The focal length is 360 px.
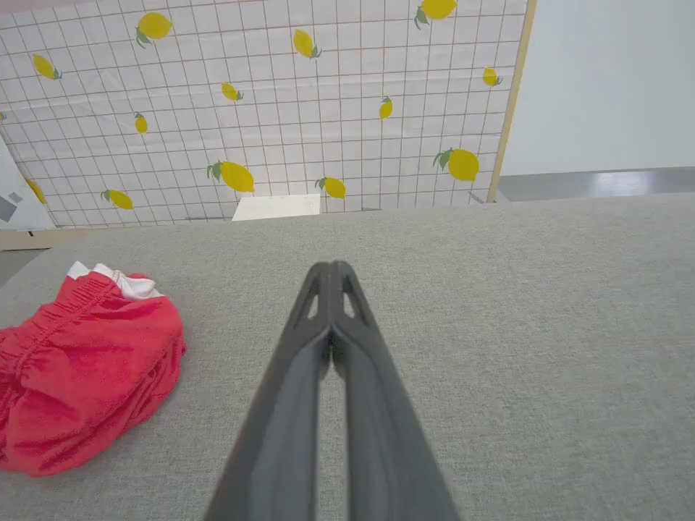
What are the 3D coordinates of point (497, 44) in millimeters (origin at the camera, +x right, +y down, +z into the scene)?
(317, -460, 757)

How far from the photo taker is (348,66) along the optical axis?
30.07 inches

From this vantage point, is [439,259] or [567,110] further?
[567,110]

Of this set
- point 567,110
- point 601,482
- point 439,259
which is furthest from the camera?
point 567,110

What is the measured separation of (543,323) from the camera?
28.7 centimetres

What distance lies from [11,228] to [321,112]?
0.98 metres

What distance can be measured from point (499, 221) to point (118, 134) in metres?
0.87

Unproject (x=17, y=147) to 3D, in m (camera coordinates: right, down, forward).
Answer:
(-0.841, -0.287, 0.806)

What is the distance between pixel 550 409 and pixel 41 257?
56.4 cm

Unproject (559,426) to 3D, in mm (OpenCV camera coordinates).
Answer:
(127, 100, 225)

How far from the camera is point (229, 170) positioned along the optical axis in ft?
2.92

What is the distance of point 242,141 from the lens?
846 millimetres

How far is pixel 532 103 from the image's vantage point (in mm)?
1015

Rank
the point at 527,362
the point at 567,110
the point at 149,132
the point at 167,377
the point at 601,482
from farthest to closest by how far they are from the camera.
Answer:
the point at 567,110 > the point at 149,132 > the point at 527,362 > the point at 167,377 > the point at 601,482

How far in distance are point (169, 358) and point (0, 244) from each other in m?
1.22

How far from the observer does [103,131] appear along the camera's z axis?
0.80m

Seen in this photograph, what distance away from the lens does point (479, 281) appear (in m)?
0.33

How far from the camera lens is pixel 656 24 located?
35.80 inches

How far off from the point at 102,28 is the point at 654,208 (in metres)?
1.00

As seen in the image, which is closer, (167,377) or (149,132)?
(167,377)

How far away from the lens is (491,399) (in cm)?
23.9

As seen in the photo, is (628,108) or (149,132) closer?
(149,132)

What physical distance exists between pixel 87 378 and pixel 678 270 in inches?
18.54
